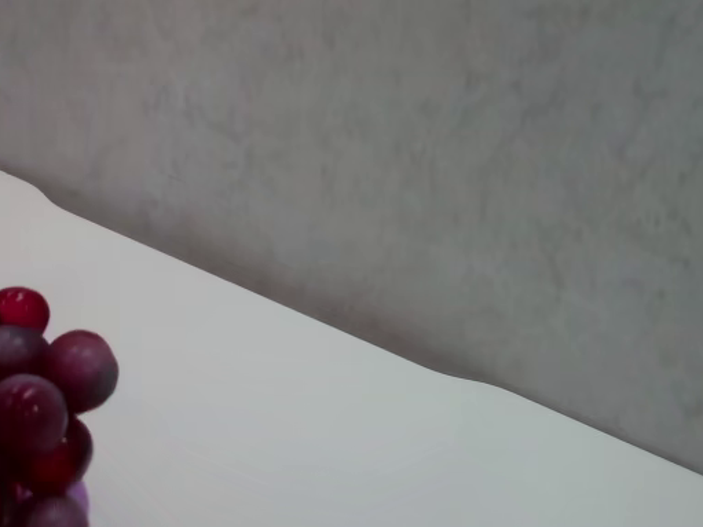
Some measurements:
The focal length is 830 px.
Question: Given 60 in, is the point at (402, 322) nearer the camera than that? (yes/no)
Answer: yes

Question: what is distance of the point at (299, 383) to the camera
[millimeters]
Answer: 512 mm

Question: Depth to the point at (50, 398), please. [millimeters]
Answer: 205 mm

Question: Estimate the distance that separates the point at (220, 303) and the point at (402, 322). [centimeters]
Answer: 13.7 cm

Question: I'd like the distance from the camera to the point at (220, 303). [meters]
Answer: 0.596 m

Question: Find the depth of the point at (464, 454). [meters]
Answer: 0.492 m

